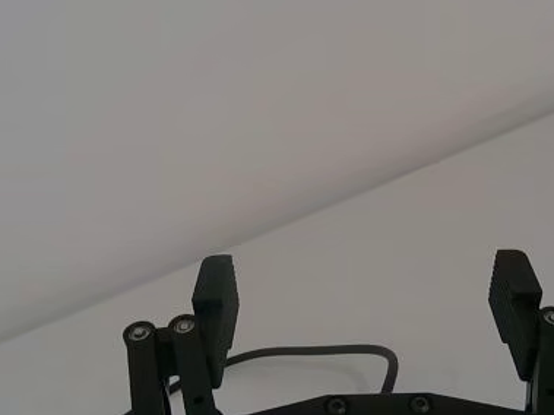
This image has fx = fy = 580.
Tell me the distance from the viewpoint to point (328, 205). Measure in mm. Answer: 536 mm
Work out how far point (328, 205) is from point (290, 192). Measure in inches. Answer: 1.8 in
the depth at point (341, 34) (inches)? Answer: 19.0 in
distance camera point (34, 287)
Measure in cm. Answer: 46.3 cm
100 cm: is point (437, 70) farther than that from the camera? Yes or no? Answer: no
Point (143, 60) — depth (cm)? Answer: 43.3 cm
